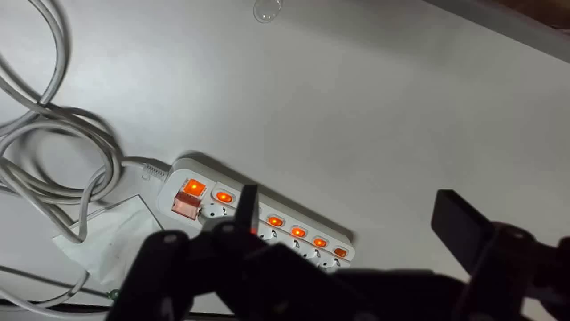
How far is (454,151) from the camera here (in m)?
0.517

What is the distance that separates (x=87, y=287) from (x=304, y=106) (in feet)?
1.386

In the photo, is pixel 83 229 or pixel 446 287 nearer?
pixel 446 287

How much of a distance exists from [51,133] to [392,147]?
0.454m

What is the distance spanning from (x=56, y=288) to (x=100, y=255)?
9.4cm

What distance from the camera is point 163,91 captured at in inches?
15.62

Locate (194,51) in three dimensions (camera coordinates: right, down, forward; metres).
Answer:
(-0.107, -0.130, 0.383)

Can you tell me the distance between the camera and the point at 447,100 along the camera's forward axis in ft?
1.554

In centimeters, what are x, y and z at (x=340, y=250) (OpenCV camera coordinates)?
(8.8, 14.0, 52.1)

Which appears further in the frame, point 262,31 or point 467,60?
point 467,60

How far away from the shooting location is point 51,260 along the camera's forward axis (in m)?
0.464

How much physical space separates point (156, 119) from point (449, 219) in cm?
36.4

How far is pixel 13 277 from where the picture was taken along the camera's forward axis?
464mm

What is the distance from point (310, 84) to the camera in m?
0.427

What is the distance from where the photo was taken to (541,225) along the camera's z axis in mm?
634

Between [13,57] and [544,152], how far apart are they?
2.493 ft

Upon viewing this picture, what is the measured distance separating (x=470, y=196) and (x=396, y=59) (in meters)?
0.292

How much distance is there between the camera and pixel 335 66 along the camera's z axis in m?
0.422

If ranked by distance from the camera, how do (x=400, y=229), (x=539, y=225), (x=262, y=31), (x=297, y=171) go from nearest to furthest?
(x=262, y=31) → (x=297, y=171) → (x=400, y=229) → (x=539, y=225)

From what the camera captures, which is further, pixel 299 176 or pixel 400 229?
pixel 400 229

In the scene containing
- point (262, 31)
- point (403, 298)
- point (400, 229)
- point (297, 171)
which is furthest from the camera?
point (400, 229)

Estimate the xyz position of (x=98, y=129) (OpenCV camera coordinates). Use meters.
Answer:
(-0.231, -0.040, 0.403)

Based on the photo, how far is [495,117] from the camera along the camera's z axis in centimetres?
50.2
